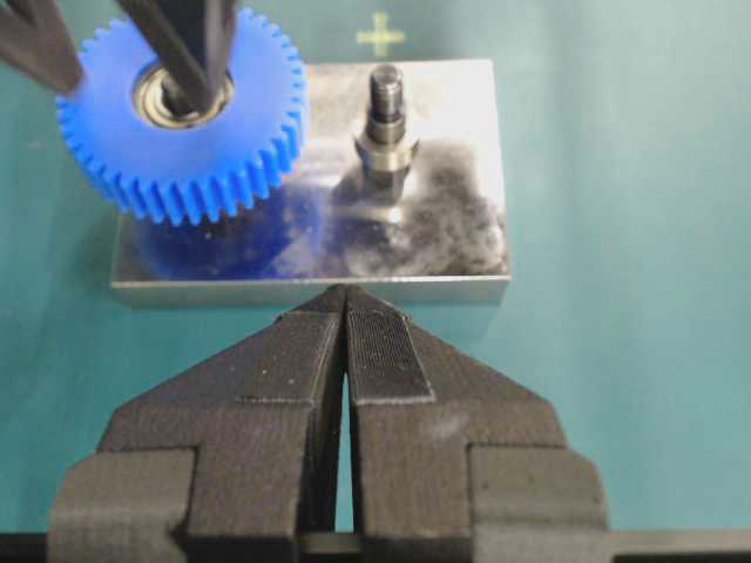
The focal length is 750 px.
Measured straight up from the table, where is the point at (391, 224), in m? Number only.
0.022

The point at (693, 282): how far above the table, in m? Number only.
0.000

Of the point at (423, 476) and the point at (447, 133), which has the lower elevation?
point at (447, 133)

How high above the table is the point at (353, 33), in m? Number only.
0.000

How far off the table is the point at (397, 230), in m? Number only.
0.022

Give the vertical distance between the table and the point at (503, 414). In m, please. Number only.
0.204

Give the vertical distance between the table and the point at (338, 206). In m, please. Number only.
0.023

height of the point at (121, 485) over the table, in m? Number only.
0.210

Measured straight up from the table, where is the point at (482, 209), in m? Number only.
0.022

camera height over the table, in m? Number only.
0.274

